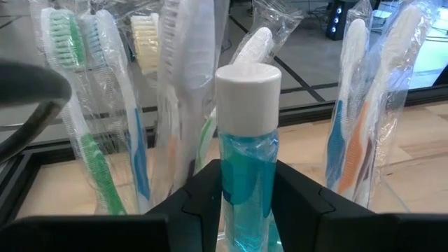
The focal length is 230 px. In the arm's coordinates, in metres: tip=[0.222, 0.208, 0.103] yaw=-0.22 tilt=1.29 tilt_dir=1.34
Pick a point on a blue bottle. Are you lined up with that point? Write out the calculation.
Blue bottle: at (246, 168)
Spot straight below the gripper: (246, 167)
Gap right in the picture: about -0.004 m
Gap up in the picture: about -0.022 m
Picture right, in the arm's axes = (cos(yaw), sin(yaw)) = (cos(-0.22), sin(-0.22)) = (0.976, -0.218)
Picture up, in the arm's axes = (-sin(yaw), cos(yaw)) = (0.218, 0.976)
Move = gap right * picture right + gap up * picture up = -0.004 * (0.976, -0.218) + (-0.022) * (0.218, 0.976) = (-0.009, -0.021) m
Goal = tip + move = (0.222, 0.208) + (-0.009, -0.021) = (0.213, 0.187) m
Length of the move = sqrt((-0.009)^2 + (-0.021)^2) = 0.023 m
Lined up (within 0.02 m)? 0.023 >= 0.02, so no
